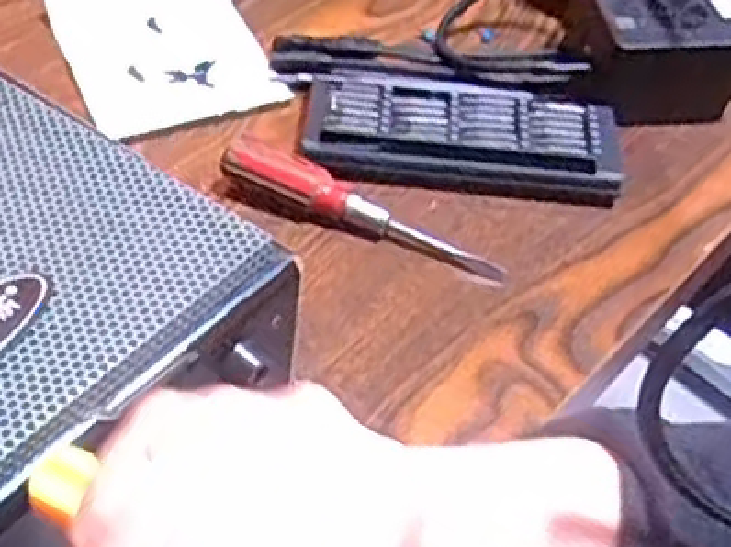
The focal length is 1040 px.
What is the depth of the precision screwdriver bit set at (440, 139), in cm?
53.4
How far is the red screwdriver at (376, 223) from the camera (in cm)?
49.4
